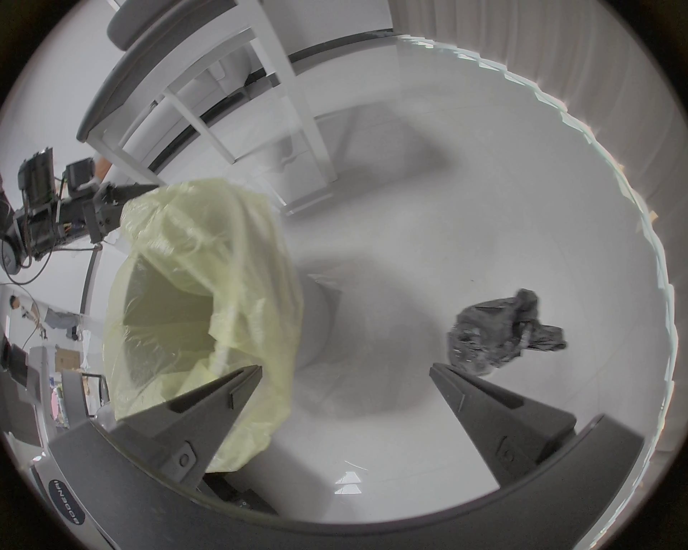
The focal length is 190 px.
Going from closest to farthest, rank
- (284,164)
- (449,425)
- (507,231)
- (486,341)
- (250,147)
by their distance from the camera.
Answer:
(486,341)
(449,425)
(507,231)
(284,164)
(250,147)

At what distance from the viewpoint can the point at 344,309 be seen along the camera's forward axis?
1.042ft

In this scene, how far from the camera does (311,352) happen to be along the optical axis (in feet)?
1.013

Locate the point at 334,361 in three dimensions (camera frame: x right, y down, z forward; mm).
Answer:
(-16, 144, 295)

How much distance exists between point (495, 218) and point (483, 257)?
94 millimetres

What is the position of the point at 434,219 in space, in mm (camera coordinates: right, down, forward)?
(171, -105, 322)

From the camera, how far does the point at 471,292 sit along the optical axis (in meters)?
0.269

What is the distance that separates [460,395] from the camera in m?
0.065

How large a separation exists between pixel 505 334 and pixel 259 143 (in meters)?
0.864

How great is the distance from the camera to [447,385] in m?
0.077

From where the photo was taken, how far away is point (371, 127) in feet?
1.471

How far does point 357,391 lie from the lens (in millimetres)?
270

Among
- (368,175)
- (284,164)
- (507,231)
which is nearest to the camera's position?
(507,231)

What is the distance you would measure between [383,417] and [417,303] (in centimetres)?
19.1

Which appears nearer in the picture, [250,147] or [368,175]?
[368,175]

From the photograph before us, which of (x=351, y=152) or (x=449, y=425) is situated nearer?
(x=449, y=425)

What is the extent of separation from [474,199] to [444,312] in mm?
238

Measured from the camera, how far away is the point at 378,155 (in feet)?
1.330

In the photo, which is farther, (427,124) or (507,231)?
(427,124)

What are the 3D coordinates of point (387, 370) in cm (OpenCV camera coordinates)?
(7.0, 14.9, 27.0)

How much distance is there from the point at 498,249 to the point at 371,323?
26.5 cm

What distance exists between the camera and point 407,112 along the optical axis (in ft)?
1.441

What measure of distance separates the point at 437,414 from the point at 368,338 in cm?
16.7
